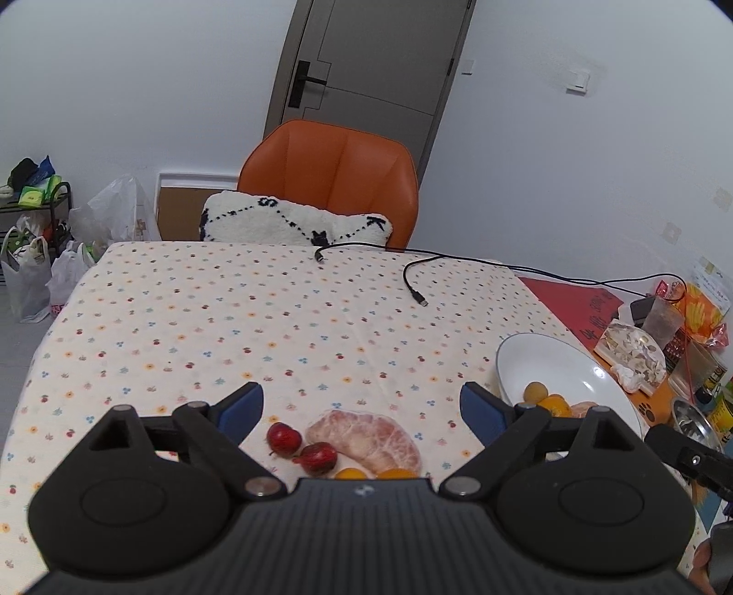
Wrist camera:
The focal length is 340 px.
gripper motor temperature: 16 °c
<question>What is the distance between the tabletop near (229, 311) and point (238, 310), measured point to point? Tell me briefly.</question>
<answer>It's about 0.9 centimeters.</answer>
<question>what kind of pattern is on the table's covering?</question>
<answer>it's pale with little scattered flower-like prints all over.</answer>
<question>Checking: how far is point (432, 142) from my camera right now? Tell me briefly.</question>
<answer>The depth is 166.5 centimeters.</answer>
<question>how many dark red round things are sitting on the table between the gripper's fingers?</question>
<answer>two of them</answer>
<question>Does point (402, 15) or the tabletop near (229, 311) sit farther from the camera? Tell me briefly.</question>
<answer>Point (402, 15) lies farther out.</answer>
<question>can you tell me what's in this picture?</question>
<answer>a black gripper reaches over a table with some fruit-like items, a white bowl and a black cable on it, with an orange-brown chair and a grey door behind.</answer>
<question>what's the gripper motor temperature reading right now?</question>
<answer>the gripper motor is reading 16 °c.</answer>
